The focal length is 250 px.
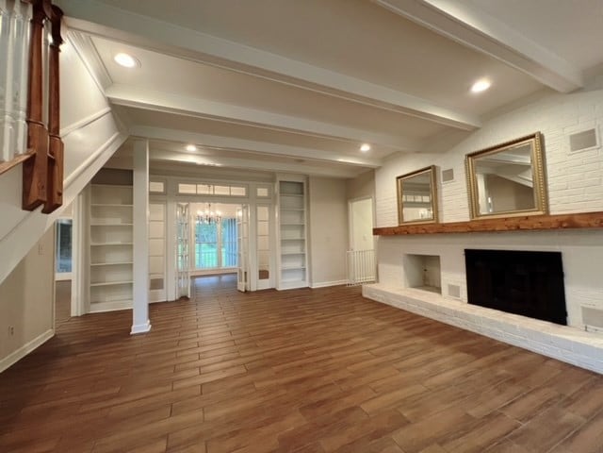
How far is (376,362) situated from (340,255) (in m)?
4.22

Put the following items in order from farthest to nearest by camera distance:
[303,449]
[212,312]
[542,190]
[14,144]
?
[212,312] > [542,190] > [303,449] > [14,144]

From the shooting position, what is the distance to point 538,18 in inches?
73.2

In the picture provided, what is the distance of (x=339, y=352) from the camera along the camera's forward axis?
2658 millimetres

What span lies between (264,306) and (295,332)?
56.2 inches

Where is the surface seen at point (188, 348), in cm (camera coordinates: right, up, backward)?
(-129, -140, -286)

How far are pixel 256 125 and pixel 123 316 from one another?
3803mm

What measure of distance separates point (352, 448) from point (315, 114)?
3260 millimetres

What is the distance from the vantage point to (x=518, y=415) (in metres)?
1.68

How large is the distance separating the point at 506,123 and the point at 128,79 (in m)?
4.37

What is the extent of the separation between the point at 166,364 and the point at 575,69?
4.97 m

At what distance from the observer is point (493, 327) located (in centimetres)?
291

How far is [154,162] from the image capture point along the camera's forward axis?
4926 millimetres

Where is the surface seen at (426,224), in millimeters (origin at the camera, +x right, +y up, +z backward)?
(2078, 39, -4145)

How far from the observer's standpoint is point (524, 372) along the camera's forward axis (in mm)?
2191

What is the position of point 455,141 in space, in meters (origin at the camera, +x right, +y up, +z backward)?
(2.34, 1.29, -3.78)

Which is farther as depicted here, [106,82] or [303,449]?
[106,82]

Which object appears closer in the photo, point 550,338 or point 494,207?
point 550,338

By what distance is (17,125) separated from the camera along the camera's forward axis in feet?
4.04

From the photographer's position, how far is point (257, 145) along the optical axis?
13.1ft

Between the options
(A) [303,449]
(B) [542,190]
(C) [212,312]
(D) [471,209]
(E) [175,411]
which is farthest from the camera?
(C) [212,312]

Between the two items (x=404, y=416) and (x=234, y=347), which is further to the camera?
(x=234, y=347)

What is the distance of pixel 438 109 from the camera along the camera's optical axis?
3.03 m
